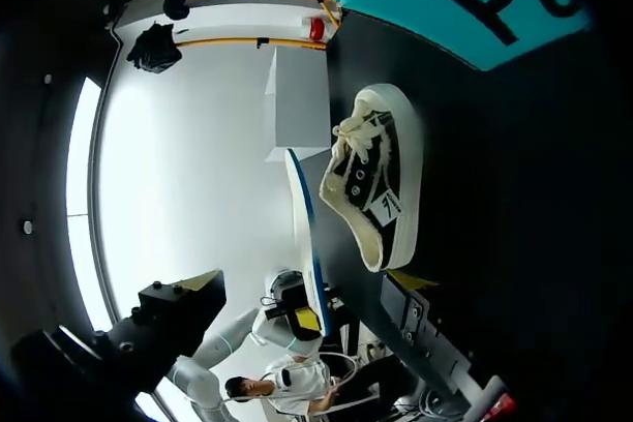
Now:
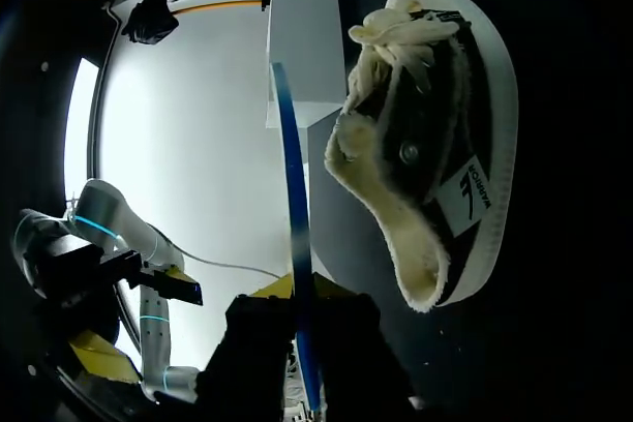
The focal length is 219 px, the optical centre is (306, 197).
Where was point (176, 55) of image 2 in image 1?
[179, 85]
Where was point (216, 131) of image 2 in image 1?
[213, 160]
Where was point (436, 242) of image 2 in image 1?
[375, 230]
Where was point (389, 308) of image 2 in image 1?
[365, 290]
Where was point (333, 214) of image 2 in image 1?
[322, 231]
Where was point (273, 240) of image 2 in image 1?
[266, 261]
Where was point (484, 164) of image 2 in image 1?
[395, 191]
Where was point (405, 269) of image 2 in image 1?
[364, 248]
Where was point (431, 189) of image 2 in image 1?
[366, 204]
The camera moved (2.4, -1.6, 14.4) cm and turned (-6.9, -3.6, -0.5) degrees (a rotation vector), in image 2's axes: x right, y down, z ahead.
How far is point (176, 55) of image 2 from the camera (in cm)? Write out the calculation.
In image 1: (179, 85)
Lens distortion: too large to triangulate
Depth: about 123.2 cm
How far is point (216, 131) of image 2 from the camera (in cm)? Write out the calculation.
In image 1: (213, 160)
Lens distortion: too large to triangulate
Depth: about 139.4 cm
